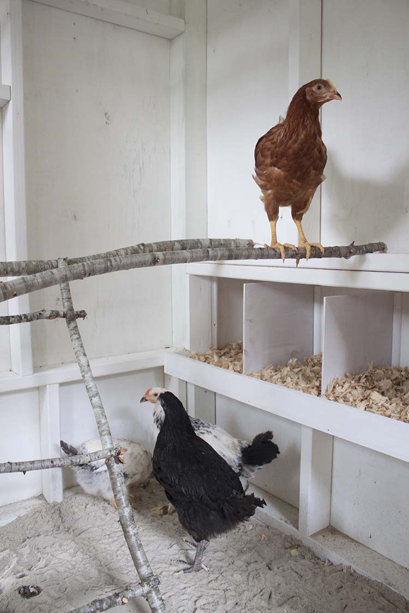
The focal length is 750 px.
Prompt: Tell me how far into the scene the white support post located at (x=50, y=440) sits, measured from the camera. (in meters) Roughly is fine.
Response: 2.1 m.

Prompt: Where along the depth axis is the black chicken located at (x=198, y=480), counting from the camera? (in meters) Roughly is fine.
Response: 1.8 m.

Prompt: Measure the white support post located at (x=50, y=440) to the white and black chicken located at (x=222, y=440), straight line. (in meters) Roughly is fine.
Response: 0.5 m.

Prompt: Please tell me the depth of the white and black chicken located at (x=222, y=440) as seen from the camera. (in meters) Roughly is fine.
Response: 2.0 m.

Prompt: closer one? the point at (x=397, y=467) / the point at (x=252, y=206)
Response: The point at (x=397, y=467).

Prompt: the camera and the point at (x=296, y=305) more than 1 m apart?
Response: Yep.

